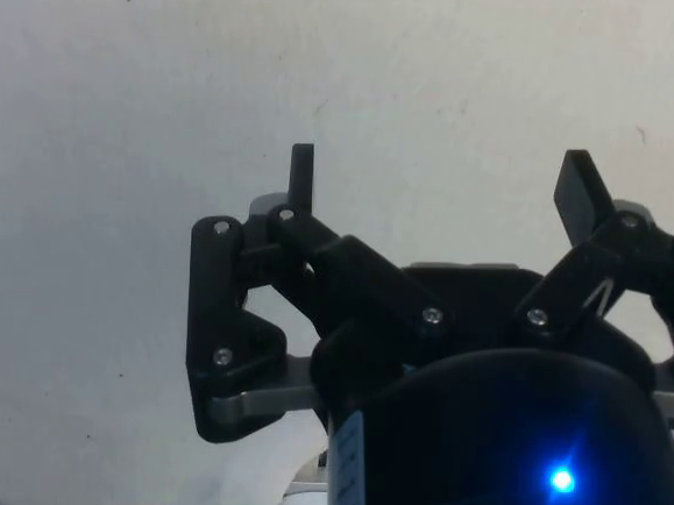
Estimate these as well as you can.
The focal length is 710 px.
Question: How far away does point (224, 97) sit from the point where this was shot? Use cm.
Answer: Point (224, 97) sits about 47.9 centimetres away.

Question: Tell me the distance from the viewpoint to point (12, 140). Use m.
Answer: Somewhere near 0.494 metres.

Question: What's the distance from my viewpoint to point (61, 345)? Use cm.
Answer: I'd say 59.8 centimetres.

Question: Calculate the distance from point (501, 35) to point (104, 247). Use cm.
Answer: Roughly 32.5 centimetres in a straight line.

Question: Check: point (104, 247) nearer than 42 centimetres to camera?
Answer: No.

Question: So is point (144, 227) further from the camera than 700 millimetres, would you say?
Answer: No.

